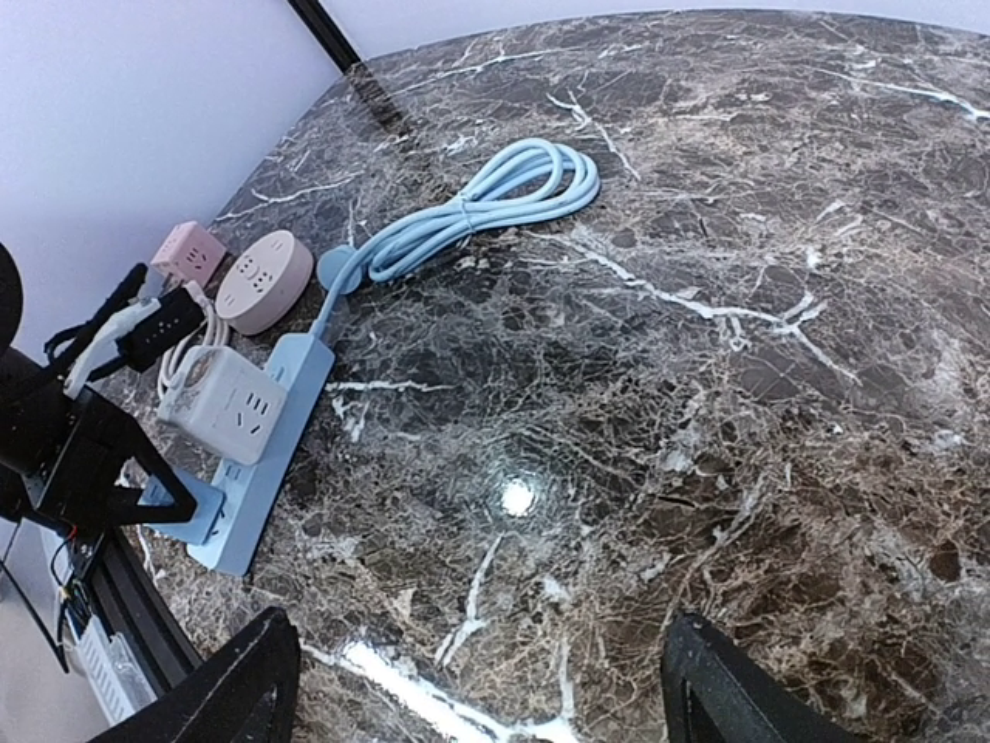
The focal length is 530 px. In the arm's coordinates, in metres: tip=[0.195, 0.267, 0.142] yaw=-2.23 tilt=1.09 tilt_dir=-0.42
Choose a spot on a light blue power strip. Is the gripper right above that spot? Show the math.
Light blue power strip: at (300, 362)
Spot straight below the gripper: (618, 660)
Error right in the picture ~ -0.183 m
Error up in the picture ~ 0.187 m
Picture right, in the arm's axes = (cos(yaw), sin(yaw)) = (cos(-2.23), sin(-2.23)) = (-0.612, -0.790)
Picture up, in the arm's axes = (-sin(yaw), cos(yaw)) = (0.790, -0.612)
Move = error right * picture right + error up * picture up = -0.183 * (-0.612, -0.790) + 0.187 * (0.790, -0.612) = (0.260, 0.030) m
New position = tip + move = (0.195, 0.267) + (0.260, 0.030) = (0.455, 0.297) m
Distance to move = sqrt(0.260**2 + 0.030**2) = 0.262 m
Lined up (within 0.02 m)? 0.262 >= 0.02, so no
